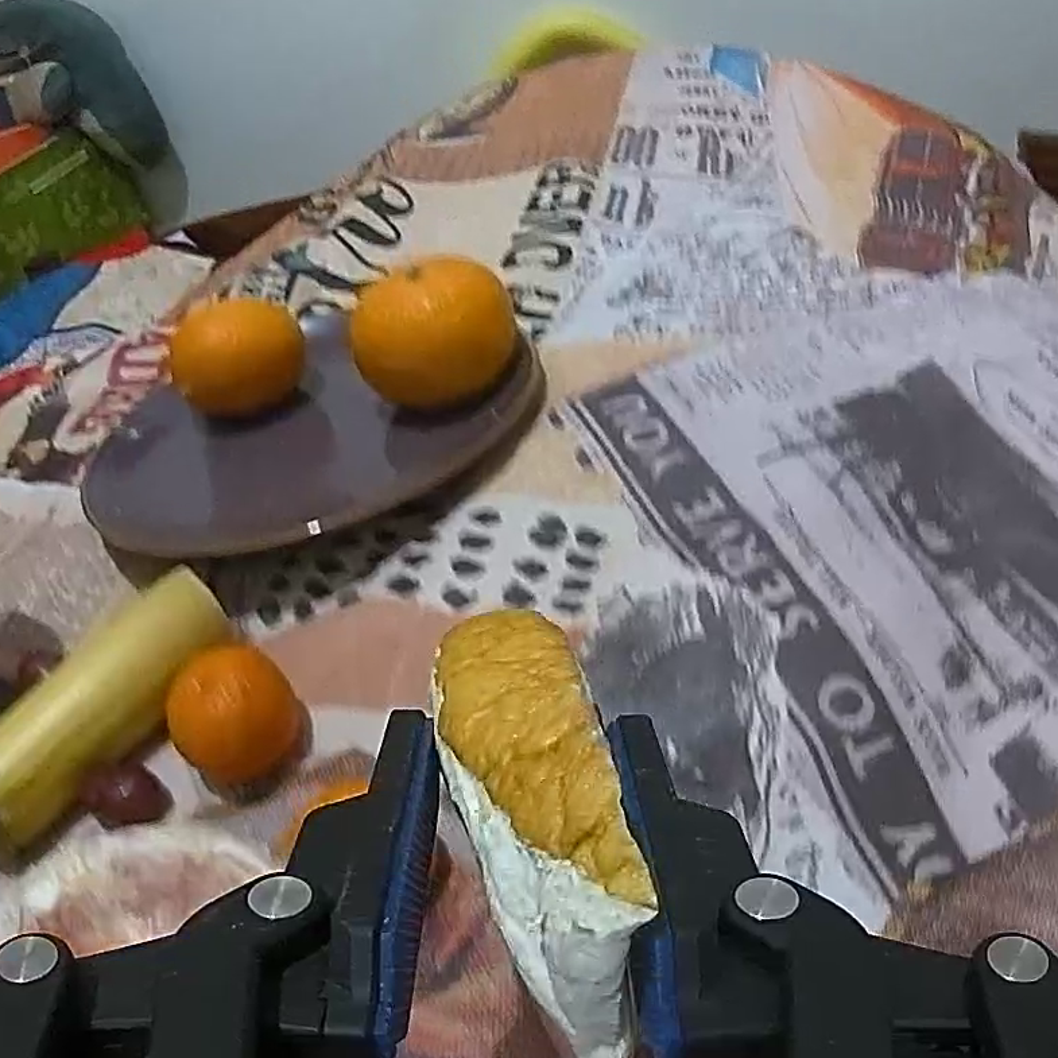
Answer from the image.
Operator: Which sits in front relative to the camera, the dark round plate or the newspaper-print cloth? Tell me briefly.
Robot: Pretty sure it's the newspaper-print cloth.
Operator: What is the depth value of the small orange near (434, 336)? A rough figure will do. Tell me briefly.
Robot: 0.31 m, roughly.
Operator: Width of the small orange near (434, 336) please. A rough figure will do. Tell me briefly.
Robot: Around 0.06 m, I'd say.
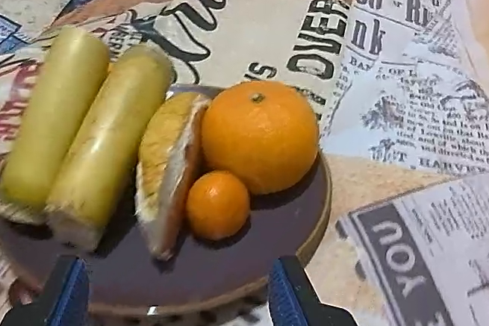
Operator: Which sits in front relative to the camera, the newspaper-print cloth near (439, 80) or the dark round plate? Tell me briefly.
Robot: Pretty sure it's the dark round plate.
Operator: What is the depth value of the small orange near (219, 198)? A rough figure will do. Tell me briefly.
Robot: 0.23 m, roughly.
